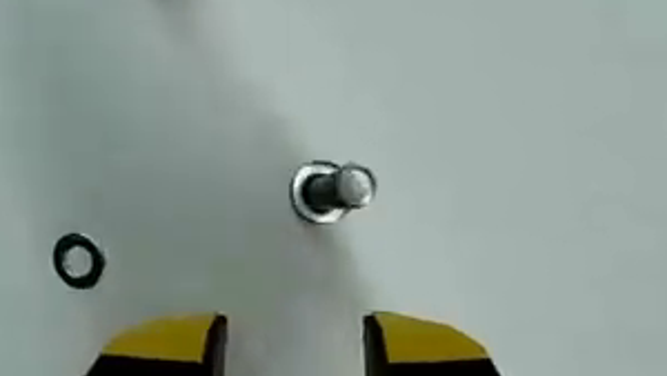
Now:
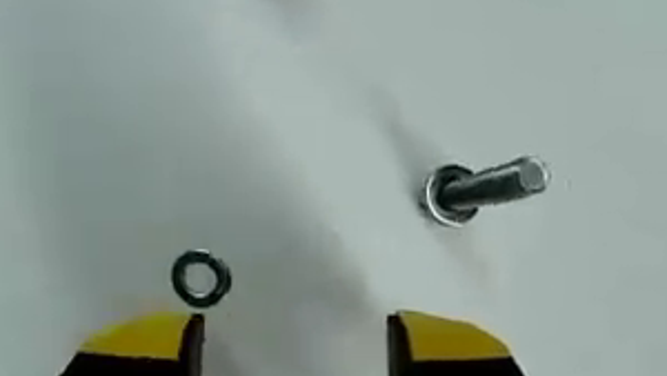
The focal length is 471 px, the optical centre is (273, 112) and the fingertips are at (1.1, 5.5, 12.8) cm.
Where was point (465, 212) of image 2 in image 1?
[324, 211]
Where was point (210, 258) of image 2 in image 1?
[87, 241]
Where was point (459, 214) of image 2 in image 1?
[322, 213]
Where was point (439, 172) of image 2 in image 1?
[307, 168]
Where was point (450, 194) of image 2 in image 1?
[313, 192]
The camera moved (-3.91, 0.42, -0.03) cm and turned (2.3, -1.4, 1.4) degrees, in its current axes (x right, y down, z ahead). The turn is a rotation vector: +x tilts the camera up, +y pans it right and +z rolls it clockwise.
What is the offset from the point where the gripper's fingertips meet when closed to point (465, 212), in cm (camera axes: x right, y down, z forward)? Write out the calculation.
Same point in image 1: (324, 211)
Lens distortion: too large to triangulate
Depth by eye: about 14.2 cm
Right of the camera: about 6.3 cm
Down from the camera: about 3.3 cm
From the fingertips = (right, down, depth) - fingertips = (6.3, 3.3, 14.2) - (1.1, 5.5, 12.8) = (5.2, -2.2, 1.4) cm
Would the fingertips close on that exact spot? no
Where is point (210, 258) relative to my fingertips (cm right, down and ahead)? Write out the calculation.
Same point in image 1: (87, 241)
Lens distortion: too large to triangulate
Depth by eye: about 15.0 cm
Right of the camera: about -2.1 cm
Down from the camera: about 4.9 cm
From the fingertips = (right, down, depth) - fingertips = (-2.1, 4.9, 15.0) - (1.1, 5.5, 12.8) = (-3.2, -0.6, 2.2) cm
Would the fingertips close on that exact spot? no
